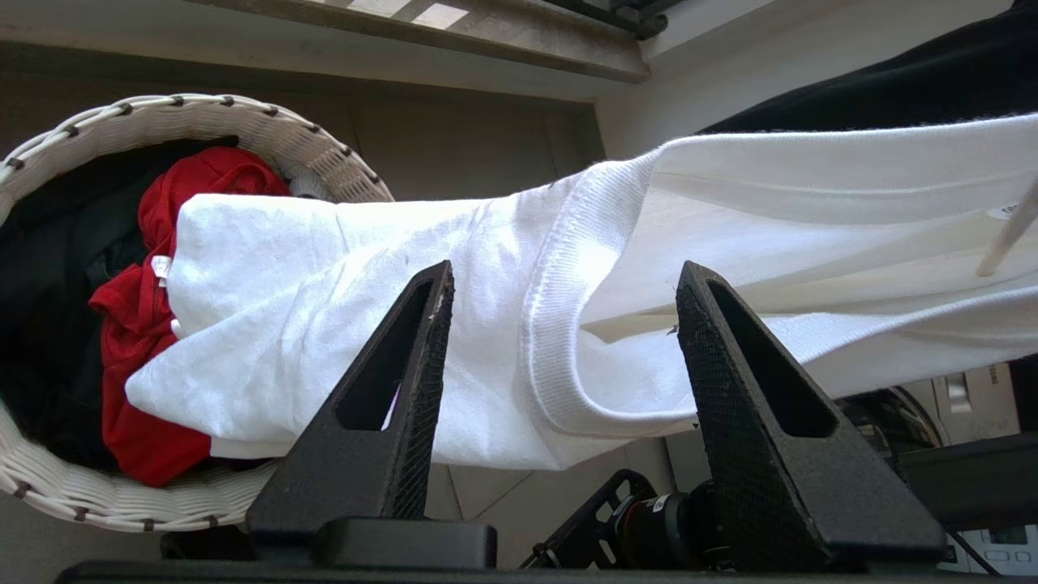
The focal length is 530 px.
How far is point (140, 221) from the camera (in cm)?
42.8
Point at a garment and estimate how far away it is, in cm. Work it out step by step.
Pixel: (70, 234)
Opposite edges: (26, 435), (130, 150)
Span in pixels = sqrt((130 - 26)^2 + (435 - 150)^2) = 303 px
Real span ≈ 24.3 cm
Depth = focal length * real span / span in pixels = 530 * 24.3 / 303 = 42.5 cm
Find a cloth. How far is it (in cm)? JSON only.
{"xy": [156, 447], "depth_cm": 42.8}
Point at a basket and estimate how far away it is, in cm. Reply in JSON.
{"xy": [92, 497], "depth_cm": 38.2}
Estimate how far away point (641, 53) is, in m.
1.243
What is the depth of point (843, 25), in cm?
103.6
